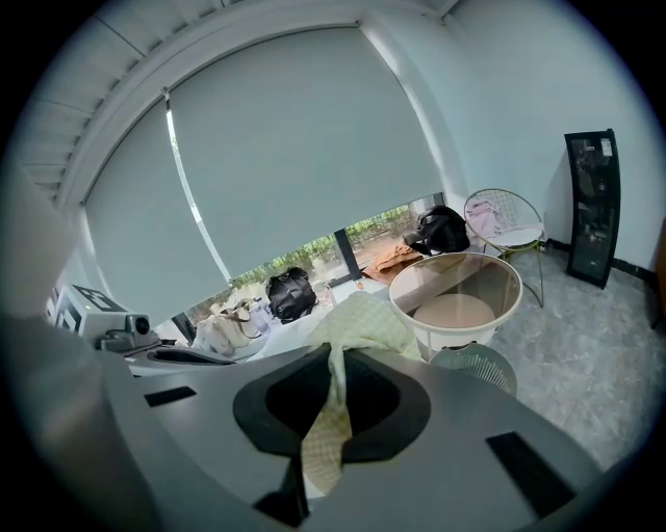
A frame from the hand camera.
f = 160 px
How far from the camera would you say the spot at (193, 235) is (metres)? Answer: 0.854 m.
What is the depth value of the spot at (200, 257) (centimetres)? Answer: 90.2 cm.
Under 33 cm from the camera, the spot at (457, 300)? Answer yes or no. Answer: No.
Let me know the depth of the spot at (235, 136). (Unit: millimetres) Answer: 726 mm.
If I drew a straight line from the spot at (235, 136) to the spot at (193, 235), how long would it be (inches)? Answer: 28.4 in.
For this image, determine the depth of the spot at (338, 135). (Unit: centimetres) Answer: 82.7 cm.
